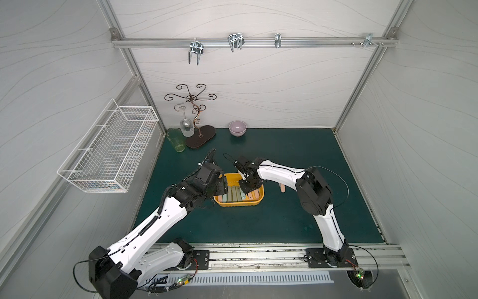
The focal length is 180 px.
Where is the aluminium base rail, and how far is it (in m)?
(281, 257), 0.770 m
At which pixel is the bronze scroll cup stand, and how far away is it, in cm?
(201, 137), 117.9 cm
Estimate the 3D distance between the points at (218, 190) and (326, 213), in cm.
37.4
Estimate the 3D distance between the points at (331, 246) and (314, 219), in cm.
11.8
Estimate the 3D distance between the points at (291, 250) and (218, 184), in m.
0.439
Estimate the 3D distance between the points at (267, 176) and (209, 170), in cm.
21.9
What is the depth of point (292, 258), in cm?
76.8
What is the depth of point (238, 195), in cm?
92.0
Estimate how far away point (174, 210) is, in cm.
48.0
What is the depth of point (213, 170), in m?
0.577
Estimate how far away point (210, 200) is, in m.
0.666
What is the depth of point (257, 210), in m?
0.896
